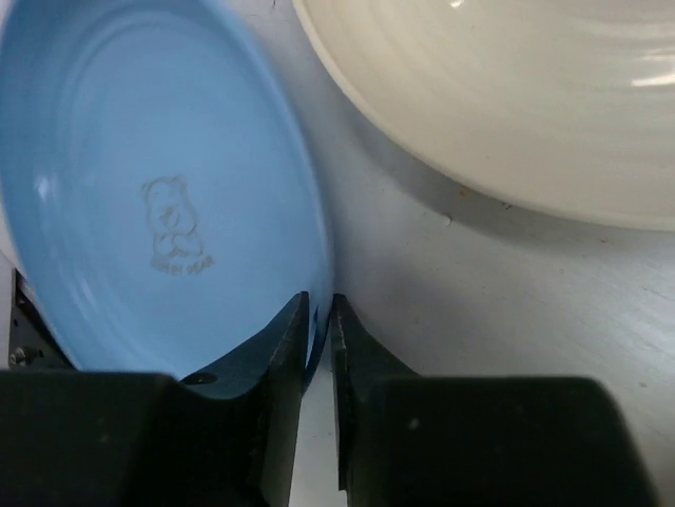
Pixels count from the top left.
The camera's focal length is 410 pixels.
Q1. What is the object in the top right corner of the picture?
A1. It is a round, cream-coloured dish that looks like a plate.

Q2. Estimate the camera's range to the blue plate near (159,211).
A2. 18.6 cm

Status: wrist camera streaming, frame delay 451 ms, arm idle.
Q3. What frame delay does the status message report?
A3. 451 ms

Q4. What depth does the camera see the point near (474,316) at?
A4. 12.7 cm

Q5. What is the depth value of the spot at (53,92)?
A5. 19.6 cm

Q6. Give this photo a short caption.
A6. Gripper at the edge of a blue plate

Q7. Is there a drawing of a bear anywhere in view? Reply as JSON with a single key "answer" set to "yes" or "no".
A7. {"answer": "yes"}

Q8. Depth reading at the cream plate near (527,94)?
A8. 10.9 cm

